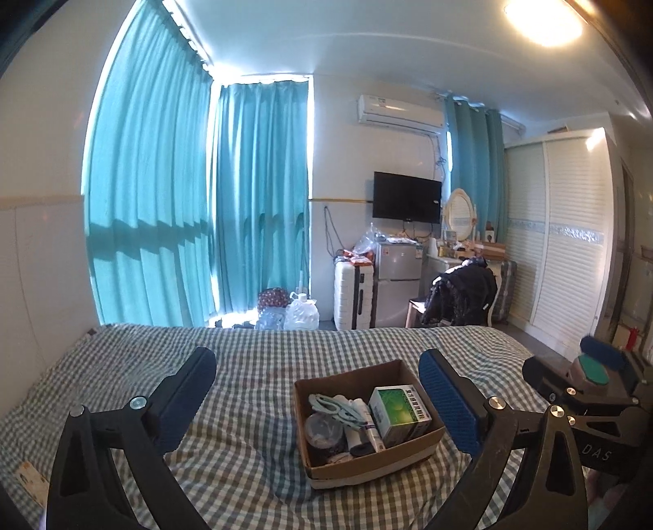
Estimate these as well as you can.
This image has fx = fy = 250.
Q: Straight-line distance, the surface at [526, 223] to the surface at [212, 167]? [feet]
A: 11.0 feet
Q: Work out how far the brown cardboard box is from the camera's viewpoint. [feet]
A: 1.0 feet
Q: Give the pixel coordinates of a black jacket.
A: [461, 298]
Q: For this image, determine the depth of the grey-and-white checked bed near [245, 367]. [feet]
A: 2.0 feet
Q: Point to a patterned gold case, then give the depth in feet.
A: not in this picture
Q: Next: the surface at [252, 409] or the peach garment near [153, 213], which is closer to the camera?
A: no peach garment in view
